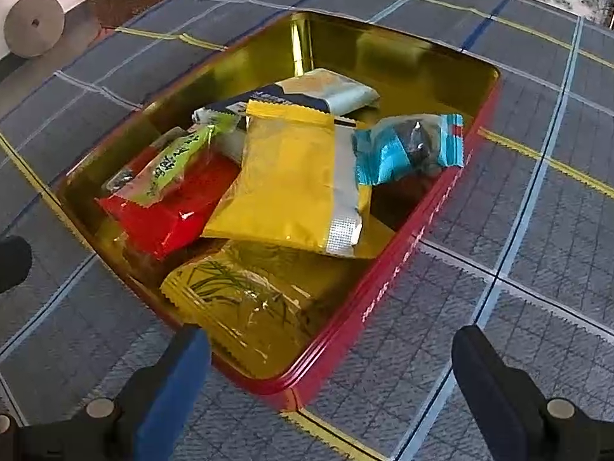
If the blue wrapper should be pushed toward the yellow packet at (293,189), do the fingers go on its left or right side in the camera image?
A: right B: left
A
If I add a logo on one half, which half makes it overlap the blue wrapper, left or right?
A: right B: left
A
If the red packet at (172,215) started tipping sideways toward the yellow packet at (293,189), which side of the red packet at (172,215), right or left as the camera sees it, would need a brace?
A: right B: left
A
